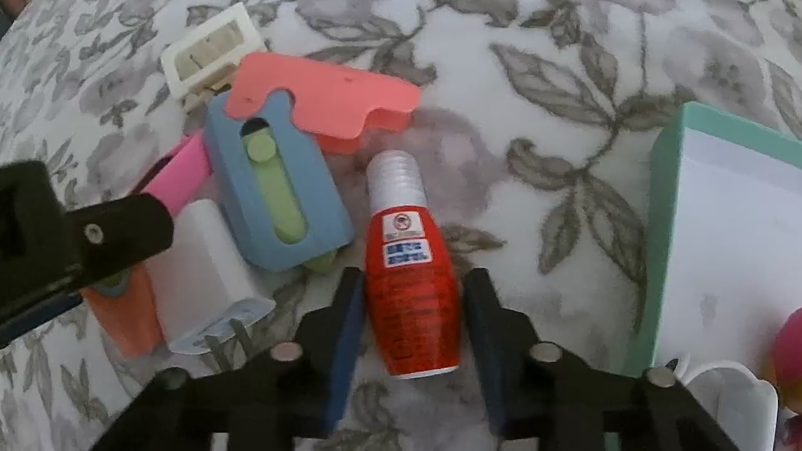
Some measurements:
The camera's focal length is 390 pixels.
(1) Which way should I push the red bottle at <412, 288> to get it closer to the white plug adapter: right or left, from the camera's view?
Solution: Left.
(2) Is the right half of the image free of the white plug adapter?
Solution: Yes.
(3) Using screen coordinates where y increases downward, is the dy needed to move a cursor from the white plug adapter to the coral card at <328, 103> negative or positive?
Solution: Negative.
